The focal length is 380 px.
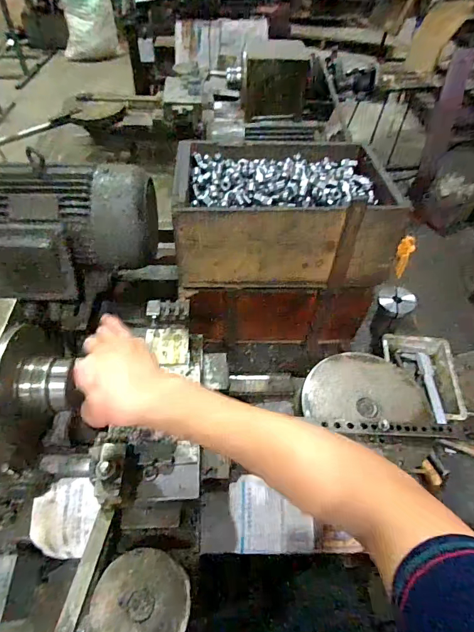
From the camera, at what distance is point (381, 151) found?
2.360m

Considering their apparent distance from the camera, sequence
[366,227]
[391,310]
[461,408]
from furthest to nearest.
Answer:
[391,310]
[461,408]
[366,227]

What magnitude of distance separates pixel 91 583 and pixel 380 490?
312mm

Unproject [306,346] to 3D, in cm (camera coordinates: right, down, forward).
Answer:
(13.9, 6.1, 76.5)

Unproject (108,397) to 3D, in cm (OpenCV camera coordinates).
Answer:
(-11.8, 7.5, 34.3)

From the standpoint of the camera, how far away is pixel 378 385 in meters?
0.584

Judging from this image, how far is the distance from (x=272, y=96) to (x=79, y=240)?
32.82 inches

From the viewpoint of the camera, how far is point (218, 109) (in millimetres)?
1273

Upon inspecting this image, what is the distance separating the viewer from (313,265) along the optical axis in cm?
62.9

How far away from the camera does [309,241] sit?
601 mm

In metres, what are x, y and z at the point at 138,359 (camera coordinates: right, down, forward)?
(-0.096, 0.043, 0.365)

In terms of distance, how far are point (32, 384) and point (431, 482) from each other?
613 mm

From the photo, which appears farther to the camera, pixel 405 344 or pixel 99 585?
pixel 405 344

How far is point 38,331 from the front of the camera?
66.3 centimetres

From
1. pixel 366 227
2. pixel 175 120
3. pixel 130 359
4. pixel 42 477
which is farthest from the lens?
pixel 175 120

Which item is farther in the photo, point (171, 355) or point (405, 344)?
point (405, 344)

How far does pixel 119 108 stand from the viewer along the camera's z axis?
4.061ft

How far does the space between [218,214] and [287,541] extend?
499mm

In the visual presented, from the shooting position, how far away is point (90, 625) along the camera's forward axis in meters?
0.361

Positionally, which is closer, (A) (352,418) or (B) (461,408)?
(A) (352,418)

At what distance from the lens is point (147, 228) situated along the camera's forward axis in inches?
29.58

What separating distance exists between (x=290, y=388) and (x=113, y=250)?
1.372ft

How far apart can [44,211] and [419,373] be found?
2.442ft
